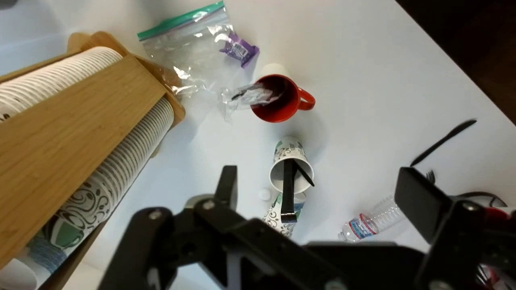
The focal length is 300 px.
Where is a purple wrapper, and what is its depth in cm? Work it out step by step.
Pixel: (239, 49)
Edge pixels: (225, 42), (252, 58)
Span in pixels = √((252 - 225)² + (58 - 42)²) = 31 px
True span ≈ 5.8 cm
Distance from the camera = focal length · true span / span in pixels = 300 · 5.8 / 31 = 56.1 cm
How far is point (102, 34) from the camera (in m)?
0.536
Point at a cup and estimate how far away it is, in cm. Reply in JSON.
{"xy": [275, 113], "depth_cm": 53.8}
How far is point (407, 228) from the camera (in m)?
0.788
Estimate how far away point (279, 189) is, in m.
0.594
